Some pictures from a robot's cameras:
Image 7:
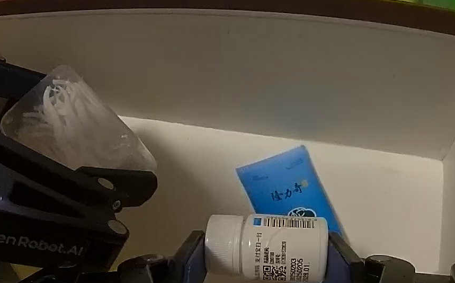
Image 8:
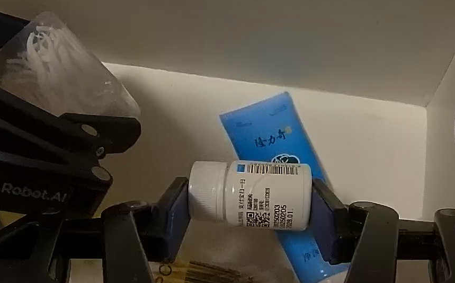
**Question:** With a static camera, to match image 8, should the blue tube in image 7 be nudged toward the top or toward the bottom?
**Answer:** Toward the top

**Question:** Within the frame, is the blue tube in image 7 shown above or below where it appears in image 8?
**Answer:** Below

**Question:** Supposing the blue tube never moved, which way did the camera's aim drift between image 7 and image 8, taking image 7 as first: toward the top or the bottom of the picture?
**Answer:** The bottom

